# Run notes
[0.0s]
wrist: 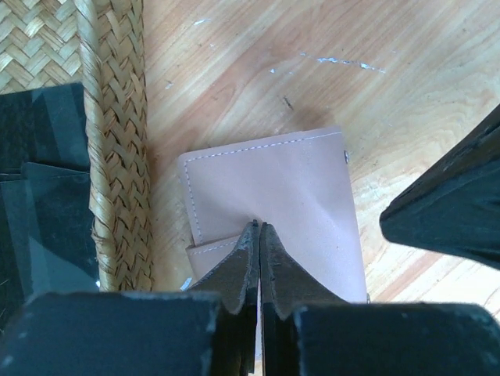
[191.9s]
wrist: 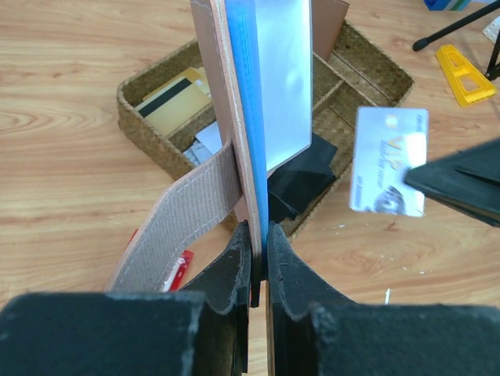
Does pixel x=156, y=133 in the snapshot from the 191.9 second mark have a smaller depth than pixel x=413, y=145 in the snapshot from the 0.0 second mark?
No
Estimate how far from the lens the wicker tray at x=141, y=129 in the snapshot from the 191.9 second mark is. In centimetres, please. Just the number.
37.7
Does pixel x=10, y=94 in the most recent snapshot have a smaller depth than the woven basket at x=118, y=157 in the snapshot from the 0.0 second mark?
No
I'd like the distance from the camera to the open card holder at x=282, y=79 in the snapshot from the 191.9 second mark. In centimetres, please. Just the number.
18.0
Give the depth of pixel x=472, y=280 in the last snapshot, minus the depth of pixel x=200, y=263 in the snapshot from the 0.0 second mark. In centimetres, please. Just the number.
29.5
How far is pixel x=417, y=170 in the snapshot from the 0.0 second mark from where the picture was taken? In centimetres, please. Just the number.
17.5
